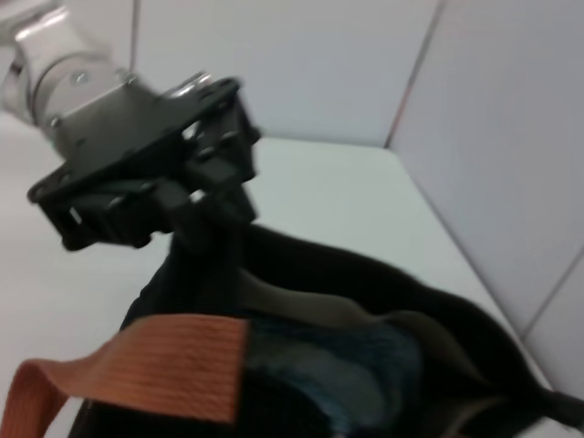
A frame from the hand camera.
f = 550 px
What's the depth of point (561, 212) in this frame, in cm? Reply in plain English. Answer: In this image, the depth of point (561, 212) is roughly 56.7cm.
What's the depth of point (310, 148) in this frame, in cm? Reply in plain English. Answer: In this image, the depth of point (310, 148) is roughly 81.4cm.
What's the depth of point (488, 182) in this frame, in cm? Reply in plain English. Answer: In this image, the depth of point (488, 182) is roughly 66.3cm.
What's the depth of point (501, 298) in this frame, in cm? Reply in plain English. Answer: In this image, the depth of point (501, 298) is roughly 64.6cm.
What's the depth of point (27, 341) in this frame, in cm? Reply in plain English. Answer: In this image, the depth of point (27, 341) is roughly 45.4cm.
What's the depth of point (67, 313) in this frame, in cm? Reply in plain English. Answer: In this image, the depth of point (67, 313) is roughly 48.5cm.
